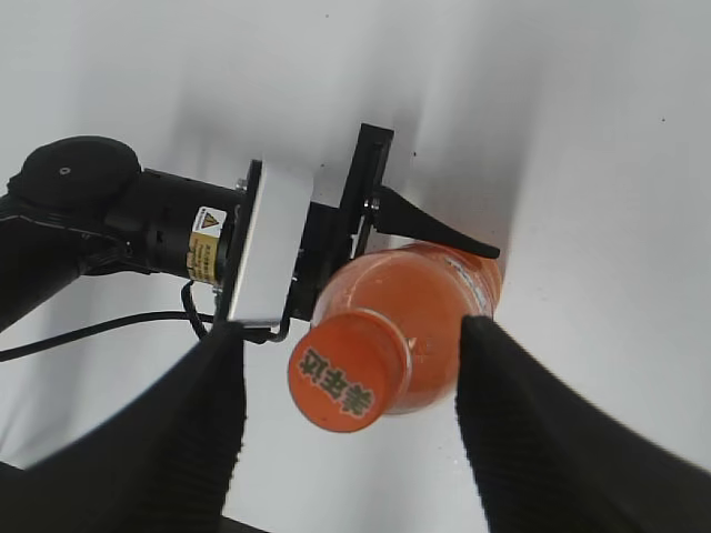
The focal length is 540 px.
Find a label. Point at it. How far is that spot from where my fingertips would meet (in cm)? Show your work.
Where the fingertips would meet: pixel (352, 362), depth ~ 12.1 cm
Label: pixel (201, 260), depth ~ 34.8 cm
Forward = object depth - fingertip depth = 34.8 - 12.1 = 22.7 cm
Right of the fingertips ~ -9.8 cm
Down from the fingertips ~ -1.8 cm
Total distance = sqrt(forward**2 + right**2 + down**2) = sqrt(22.7**2 + (-9.8)**2 + (-1.8)**2) = 24.8 cm
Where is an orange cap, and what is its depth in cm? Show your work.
Position in the image: (349, 363)
Opposite edges: (304, 414), (393, 326)
Apparent size = sqrt((393 - 304)**2 + (414 - 326)**2) = 125 px
Real size ~ 4.1 cm
Distance = focal length * real size / apparent size = 540 * 4.1 / 125 = 17.7 cm
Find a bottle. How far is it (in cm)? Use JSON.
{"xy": [379, 352], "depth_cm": 17.6}
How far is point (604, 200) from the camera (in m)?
0.384
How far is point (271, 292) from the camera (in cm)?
27.0
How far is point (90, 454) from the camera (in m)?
0.072
